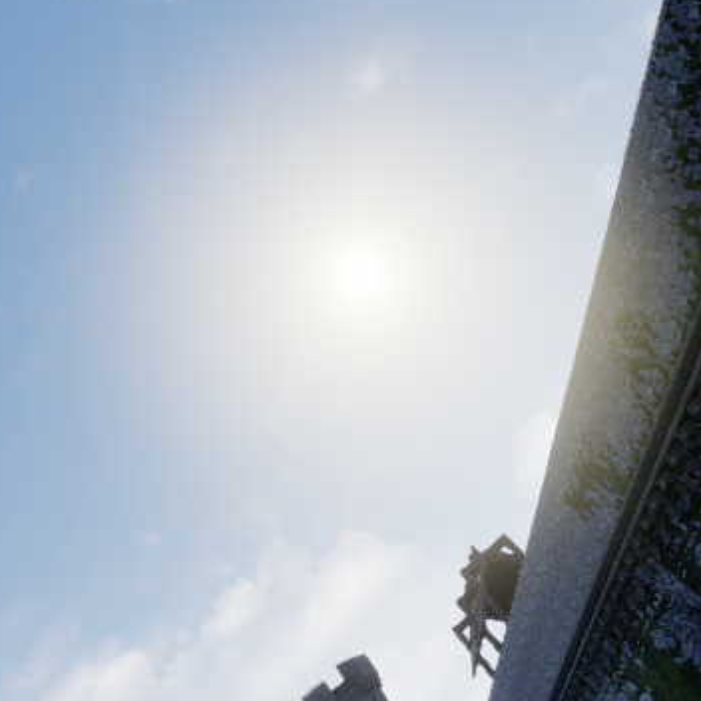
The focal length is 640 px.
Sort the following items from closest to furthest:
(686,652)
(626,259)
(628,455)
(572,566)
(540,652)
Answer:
(626,259) → (628,455) → (686,652) → (572,566) → (540,652)

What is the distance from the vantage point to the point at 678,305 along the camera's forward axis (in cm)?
1471

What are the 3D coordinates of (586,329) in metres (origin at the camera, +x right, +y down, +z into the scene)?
(6.21, -0.78, 17.33)

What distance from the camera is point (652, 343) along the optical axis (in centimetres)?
1585

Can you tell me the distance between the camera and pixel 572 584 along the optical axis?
2399 centimetres

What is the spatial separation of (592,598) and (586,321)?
10945mm

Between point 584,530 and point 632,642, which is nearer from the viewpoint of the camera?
point 584,530

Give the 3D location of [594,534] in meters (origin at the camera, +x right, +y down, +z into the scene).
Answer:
(7.53, 5.37, 21.55)

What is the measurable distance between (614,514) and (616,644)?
6.67 metres

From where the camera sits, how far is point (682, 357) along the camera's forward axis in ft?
50.2

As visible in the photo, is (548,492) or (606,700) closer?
(548,492)

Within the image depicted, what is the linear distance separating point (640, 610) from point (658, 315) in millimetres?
11522

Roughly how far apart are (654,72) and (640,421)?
9.03 meters

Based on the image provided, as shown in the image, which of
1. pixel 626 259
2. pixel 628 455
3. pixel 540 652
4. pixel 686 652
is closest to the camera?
pixel 626 259

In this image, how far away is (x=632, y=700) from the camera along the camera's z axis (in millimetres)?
25430

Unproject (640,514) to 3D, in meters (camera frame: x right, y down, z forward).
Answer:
(8.11, 4.30, 19.46)

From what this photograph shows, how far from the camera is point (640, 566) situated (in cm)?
2107

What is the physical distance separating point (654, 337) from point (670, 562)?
310 inches

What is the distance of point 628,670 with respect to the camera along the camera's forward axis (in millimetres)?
24691

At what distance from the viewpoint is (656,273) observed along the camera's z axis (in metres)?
14.7

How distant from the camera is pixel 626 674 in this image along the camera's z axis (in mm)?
24923

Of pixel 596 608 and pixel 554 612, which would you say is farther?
pixel 554 612

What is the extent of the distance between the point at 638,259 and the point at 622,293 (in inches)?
44.2
